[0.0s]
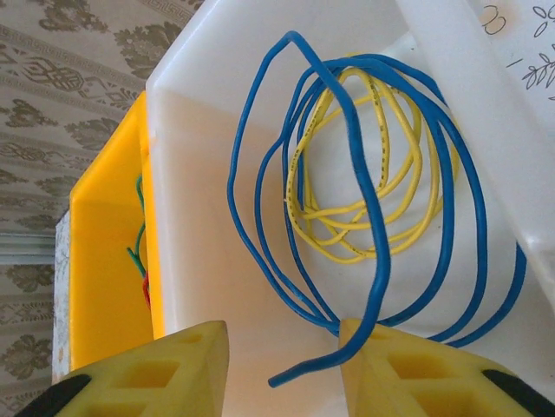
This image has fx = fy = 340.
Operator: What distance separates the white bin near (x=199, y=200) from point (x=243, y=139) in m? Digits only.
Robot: 0.049
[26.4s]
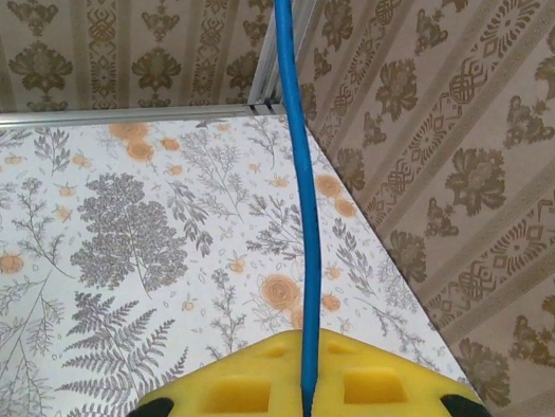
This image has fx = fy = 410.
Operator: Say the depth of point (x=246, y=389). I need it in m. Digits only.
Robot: 0.074
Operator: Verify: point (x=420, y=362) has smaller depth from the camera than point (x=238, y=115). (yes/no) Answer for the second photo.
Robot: Yes
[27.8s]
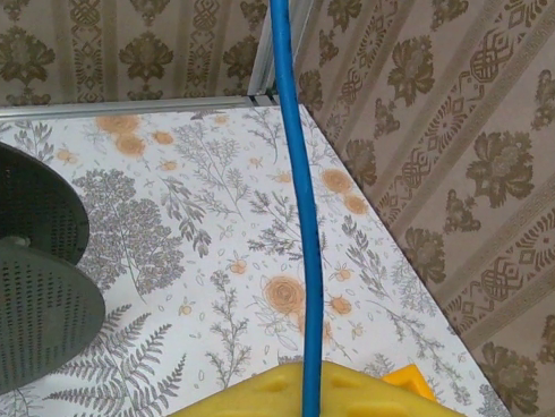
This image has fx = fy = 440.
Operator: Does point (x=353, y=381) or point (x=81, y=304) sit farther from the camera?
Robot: point (x=81, y=304)
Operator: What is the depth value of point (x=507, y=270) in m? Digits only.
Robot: 0.380
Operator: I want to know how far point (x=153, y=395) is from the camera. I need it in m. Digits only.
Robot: 0.337
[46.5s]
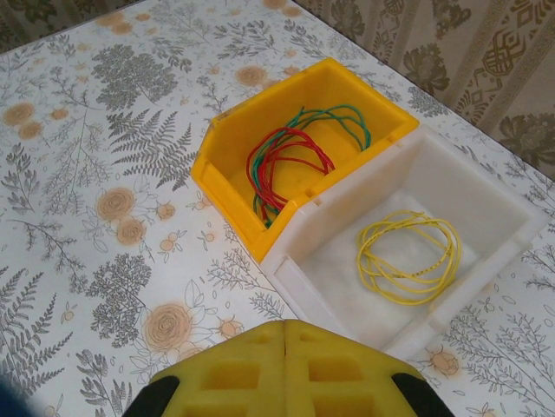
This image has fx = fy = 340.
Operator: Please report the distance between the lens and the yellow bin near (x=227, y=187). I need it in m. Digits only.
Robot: 0.307
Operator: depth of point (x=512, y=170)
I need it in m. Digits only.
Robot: 0.358
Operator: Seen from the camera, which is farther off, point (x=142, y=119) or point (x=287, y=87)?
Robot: point (x=142, y=119)
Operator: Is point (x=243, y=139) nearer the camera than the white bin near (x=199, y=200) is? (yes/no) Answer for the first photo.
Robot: No
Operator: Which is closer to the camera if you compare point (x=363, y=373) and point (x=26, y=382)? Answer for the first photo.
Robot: point (x=363, y=373)
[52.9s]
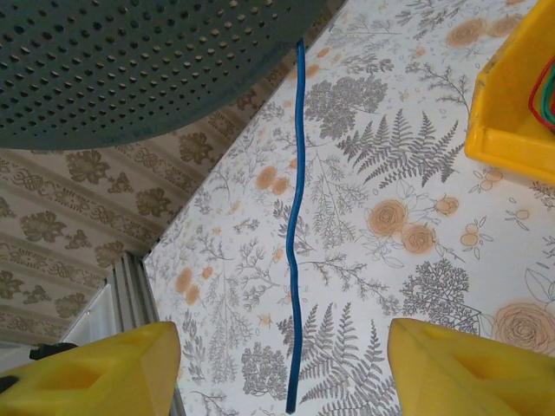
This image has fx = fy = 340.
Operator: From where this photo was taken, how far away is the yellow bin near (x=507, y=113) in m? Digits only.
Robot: 0.272
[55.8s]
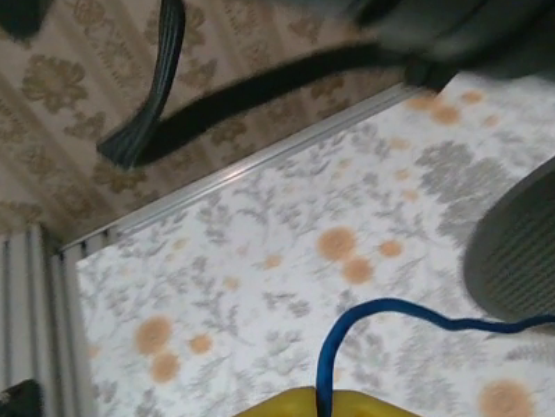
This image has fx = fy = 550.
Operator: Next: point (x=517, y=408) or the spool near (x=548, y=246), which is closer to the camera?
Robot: spool near (x=548, y=246)
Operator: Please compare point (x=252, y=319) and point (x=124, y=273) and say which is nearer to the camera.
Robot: point (x=252, y=319)
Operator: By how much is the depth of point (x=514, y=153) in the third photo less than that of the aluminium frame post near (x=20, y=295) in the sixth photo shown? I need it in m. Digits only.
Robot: 0.277
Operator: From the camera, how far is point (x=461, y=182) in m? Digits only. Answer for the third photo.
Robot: 0.413
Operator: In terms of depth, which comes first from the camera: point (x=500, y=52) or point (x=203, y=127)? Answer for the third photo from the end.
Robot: point (x=500, y=52)
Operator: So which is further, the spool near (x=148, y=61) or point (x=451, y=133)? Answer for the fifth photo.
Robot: point (x=451, y=133)
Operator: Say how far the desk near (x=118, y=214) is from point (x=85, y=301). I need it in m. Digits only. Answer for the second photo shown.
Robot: 0.100
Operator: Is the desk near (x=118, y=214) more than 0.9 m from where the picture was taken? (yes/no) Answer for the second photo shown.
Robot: No
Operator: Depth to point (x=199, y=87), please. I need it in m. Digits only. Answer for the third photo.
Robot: 0.656
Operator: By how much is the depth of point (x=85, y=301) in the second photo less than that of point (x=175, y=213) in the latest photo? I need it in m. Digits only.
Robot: 0.263
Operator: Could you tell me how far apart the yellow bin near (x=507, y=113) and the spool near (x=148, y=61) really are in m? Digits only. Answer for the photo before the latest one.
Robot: 0.283
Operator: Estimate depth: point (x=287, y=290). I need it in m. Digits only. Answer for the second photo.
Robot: 0.439
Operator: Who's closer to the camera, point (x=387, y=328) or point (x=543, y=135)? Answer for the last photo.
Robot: point (x=387, y=328)
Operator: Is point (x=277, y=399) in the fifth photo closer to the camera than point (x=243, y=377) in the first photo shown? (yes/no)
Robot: No
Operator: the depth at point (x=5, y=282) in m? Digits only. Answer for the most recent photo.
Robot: 0.656
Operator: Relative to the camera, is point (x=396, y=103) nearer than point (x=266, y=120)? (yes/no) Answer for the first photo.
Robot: Yes
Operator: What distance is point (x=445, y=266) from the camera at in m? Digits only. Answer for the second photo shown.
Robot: 0.434
